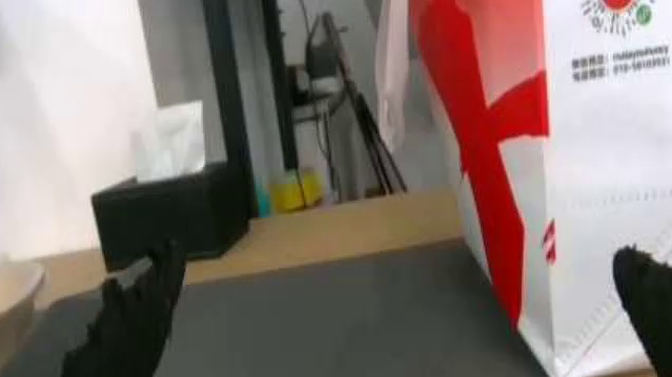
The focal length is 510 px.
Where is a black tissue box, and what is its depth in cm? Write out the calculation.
Location: (198, 210)
Endpoints: (98, 232), (247, 203)
Size in pixels = sqrt((247 - 98)^2 + (232 - 203)^2) = 152 px
Actual size ≈ 23.0 cm
Distance = focal length * actual size / size in pixels = 510 * 23.0 / 152 = 77.2 cm
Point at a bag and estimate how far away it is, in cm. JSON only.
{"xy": [636, 45], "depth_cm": 31.4}
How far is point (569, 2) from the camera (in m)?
0.315
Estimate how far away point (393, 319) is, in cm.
49.8
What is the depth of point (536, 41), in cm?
32.2
